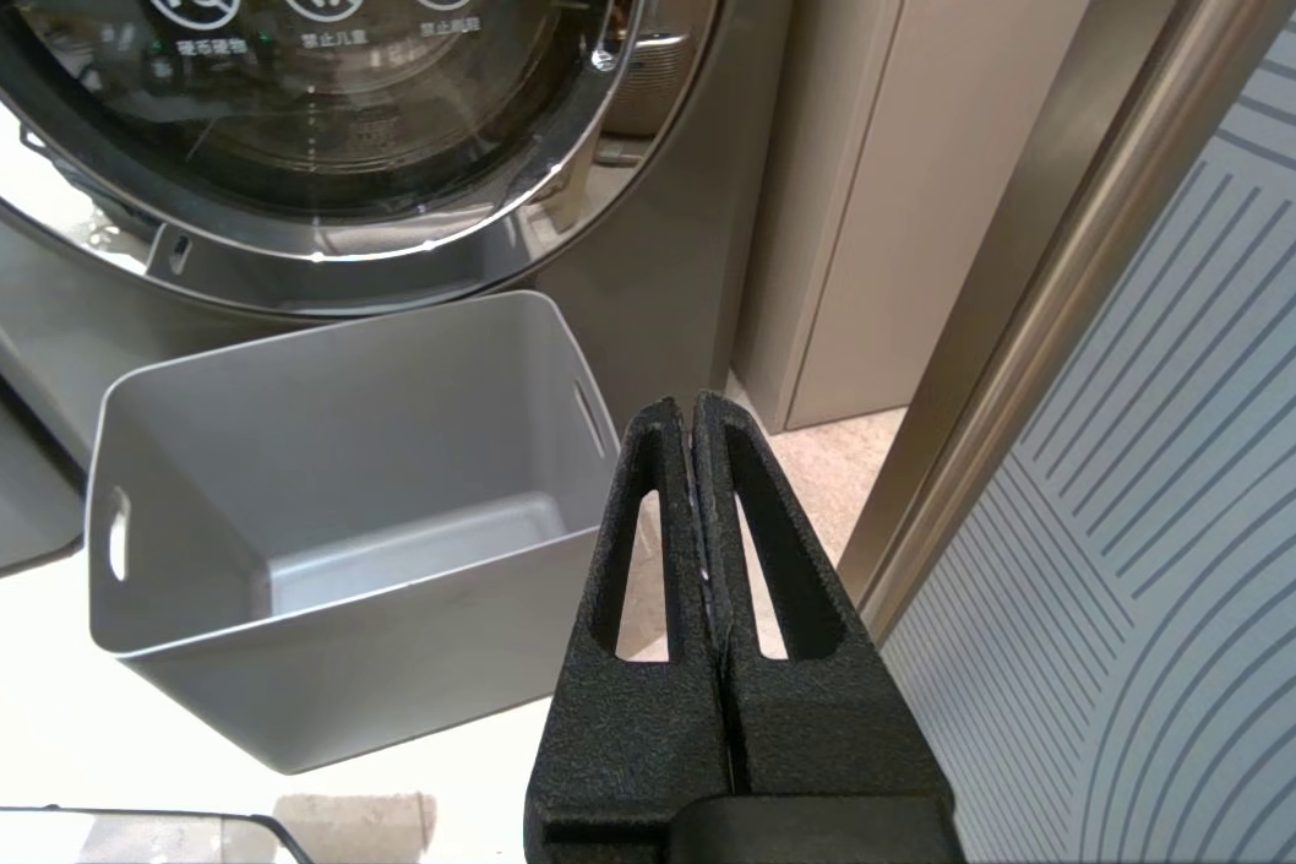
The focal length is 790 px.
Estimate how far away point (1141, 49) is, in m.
0.267
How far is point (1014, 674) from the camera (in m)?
0.451
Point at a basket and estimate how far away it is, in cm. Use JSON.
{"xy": [352, 526], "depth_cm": 82.3}
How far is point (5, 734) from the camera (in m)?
0.722
